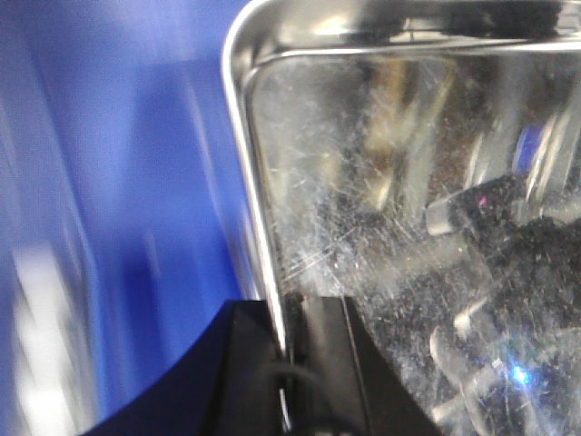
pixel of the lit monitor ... not in frame
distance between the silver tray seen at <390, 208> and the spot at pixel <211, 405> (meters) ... 0.13
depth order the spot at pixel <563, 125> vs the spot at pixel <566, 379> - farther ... spot at pixel <563, 125>
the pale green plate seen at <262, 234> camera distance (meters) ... not found
